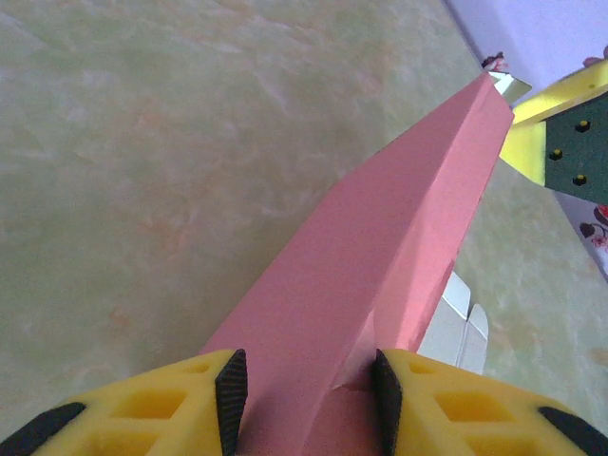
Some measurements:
Depth estimate for the surface at (x=336, y=158), please. Roughly is fine.
297mm.
Depth estimate for the surface at (x=406, y=253), please. Roughly is fine.
111mm.
Depth estimate for the surface at (x=133, y=118), please. Roughly is fine.
214mm.
Depth estimate for the surface at (x=45, y=289), please. Roughly is fine.
162mm.
Depth estimate for the surface at (x=326, y=399), please. Roughly is fine.
83mm.
